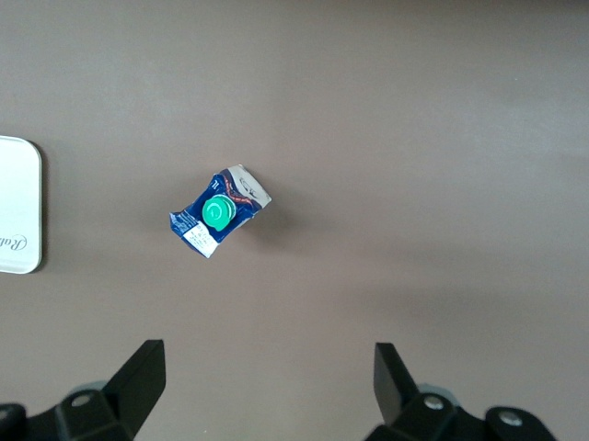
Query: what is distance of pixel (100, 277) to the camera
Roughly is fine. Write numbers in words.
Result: Six hundred millimetres.
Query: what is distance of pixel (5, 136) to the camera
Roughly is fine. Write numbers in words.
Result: Five hundred fifty-four millimetres.
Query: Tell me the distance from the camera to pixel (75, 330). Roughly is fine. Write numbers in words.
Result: Six hundred eighteen millimetres.
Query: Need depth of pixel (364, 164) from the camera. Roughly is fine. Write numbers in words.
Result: Five hundred fifty-eight millimetres.
